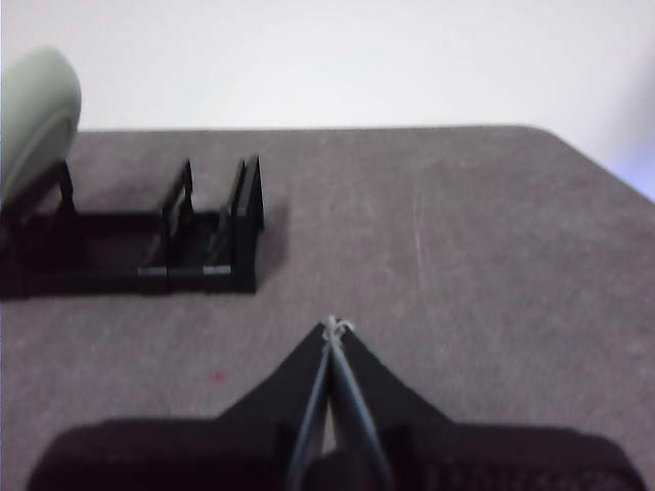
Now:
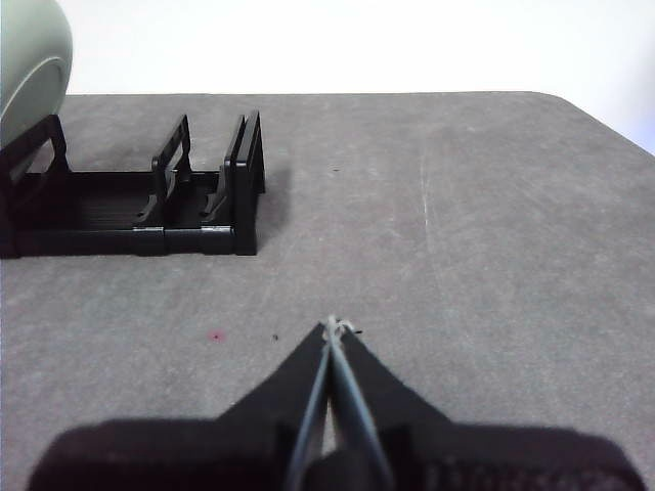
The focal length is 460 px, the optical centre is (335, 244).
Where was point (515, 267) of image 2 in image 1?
[503, 304]
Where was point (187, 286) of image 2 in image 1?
[189, 326]
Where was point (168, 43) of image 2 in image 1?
[171, 83]
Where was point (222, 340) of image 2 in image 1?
[223, 380]
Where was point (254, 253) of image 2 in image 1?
[253, 292]
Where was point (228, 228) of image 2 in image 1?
[229, 268]
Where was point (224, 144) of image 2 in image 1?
[225, 184]
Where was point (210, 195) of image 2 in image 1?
[211, 235]
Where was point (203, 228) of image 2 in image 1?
[204, 268]
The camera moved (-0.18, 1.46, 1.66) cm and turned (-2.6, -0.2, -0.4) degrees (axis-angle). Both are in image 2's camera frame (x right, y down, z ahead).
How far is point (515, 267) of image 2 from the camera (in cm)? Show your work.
In image 1: (503, 304)
Lens distortion: small
Without the rotation = (503, 304) rotated by (2.6, 0.2, 0.4) degrees = (504, 284)
Parallax in y = 284 - 267 = 17 px
Pixels from centre = 284 - 244 = 40 px
Depth = (focal length * move down - pixels from centre * move ahead) / parallax = (460 * 1.46 - 40 * 1.66) / 17 = (671.6 - 66.4) / 17 = 605.2 / 17 = 35.6 cm
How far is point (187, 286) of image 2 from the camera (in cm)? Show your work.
In image 1: (189, 326)
Lens distortion: small
Without the rotation = (189, 326) rotated by (2.6, 0.2, 0.4) degrees = (191, 304)
Parallax in y = 304 - 286 = 18 px
Pixels from centre = 304 - 244 = 60 px
Depth = (focal length * move down - pixels from centre * move ahead) / parallax = (460 * 1.46 - 60 * 1.66) / 18 = (671.6 - 99.6) / 18 = 572 / 18 = 31.8 cm
